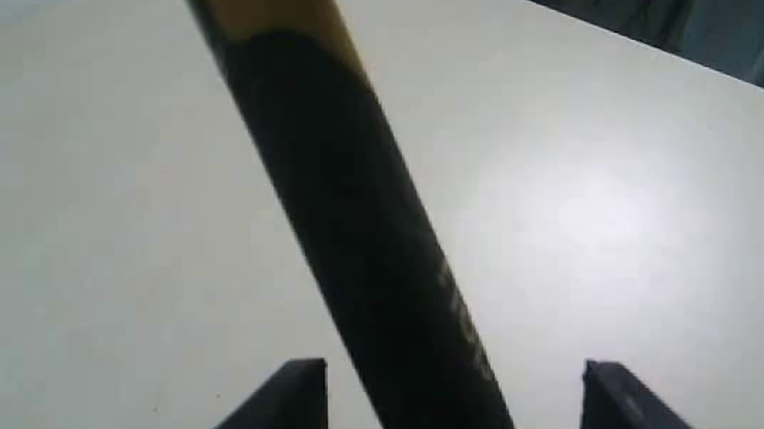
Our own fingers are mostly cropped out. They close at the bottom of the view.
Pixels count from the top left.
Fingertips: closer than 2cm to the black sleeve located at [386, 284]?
No.
